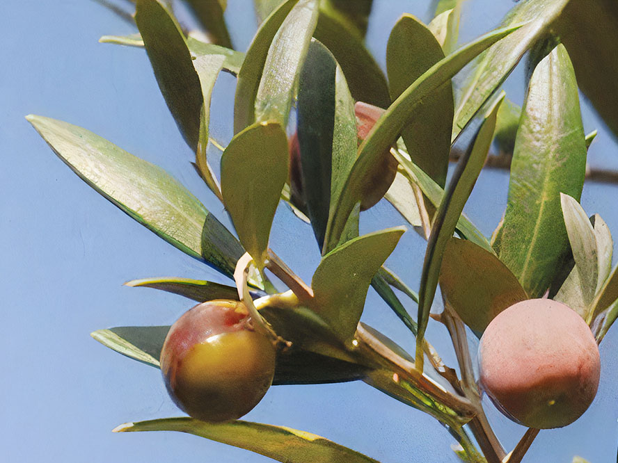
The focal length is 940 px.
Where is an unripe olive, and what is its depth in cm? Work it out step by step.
Position in the image: (540, 363)
Opposite edges: (518, 303), (562, 425)
Apparent span = sqrt((562 - 518)^2 + (425 - 303)^2) = 130 px
Real span: about 1.9 cm
Distance from the camera = focal length * real span / apparent span = 940 * 1.9 / 130 = 13.7 cm
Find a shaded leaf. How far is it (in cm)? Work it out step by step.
Position in the image: (451, 216)
Opposite edges: (415, 358), (501, 97)
Apparent span = sqrt((501 - 415)^2 + (358 - 97)^2) = 275 px
Real span: about 3.8 cm
Distance from the camera = focal length * real span / apparent span = 940 * 3.8 / 275 = 13.0 cm
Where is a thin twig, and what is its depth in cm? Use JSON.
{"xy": [519, 450], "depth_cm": 15.3}
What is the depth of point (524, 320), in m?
0.138
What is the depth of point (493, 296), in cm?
15.1
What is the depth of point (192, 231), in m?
0.158
